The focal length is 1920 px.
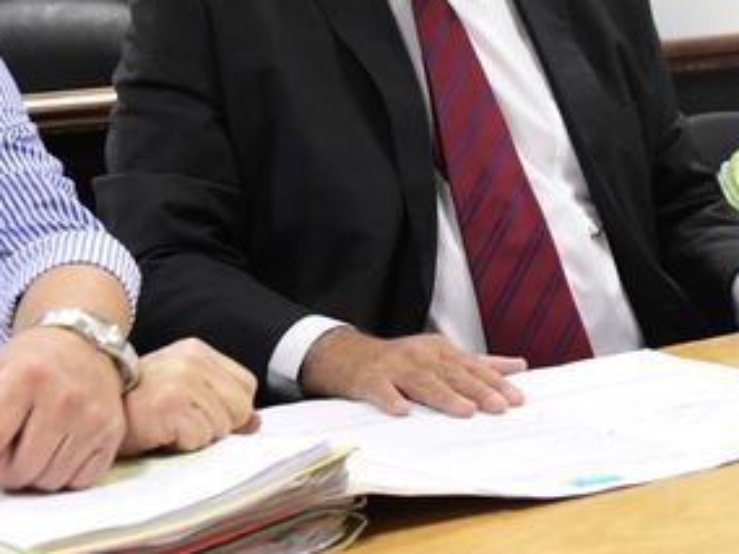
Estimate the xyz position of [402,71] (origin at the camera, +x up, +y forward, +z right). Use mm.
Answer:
(228, 2117, 36)

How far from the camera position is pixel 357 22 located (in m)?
2.14

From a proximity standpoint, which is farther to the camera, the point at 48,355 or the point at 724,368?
the point at 724,368

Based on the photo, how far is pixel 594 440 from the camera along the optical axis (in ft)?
4.98

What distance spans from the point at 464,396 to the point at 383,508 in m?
0.26

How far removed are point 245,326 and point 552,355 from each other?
1.36ft

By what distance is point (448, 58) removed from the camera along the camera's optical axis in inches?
85.0

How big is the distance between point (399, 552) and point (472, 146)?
92 centimetres

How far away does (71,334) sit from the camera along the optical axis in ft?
4.55

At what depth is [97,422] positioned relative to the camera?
51.5 inches

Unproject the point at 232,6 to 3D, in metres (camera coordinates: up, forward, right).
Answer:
(0.30, 2.13, -0.15)

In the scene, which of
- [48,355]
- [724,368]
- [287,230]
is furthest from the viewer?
[287,230]

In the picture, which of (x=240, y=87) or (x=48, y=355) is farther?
(x=240, y=87)

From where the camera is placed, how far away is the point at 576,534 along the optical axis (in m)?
1.30

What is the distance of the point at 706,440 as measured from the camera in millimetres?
1520

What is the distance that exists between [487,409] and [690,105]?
8.08 feet

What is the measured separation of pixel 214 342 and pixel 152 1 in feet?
1.47

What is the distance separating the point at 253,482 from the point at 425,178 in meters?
0.89

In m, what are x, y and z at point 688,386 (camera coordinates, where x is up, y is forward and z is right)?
(-0.10, 1.70, 0.28)

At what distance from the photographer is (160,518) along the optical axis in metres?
1.20

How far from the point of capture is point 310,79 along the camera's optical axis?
6.91 ft

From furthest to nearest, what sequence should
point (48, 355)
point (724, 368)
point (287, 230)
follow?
point (287, 230)
point (724, 368)
point (48, 355)
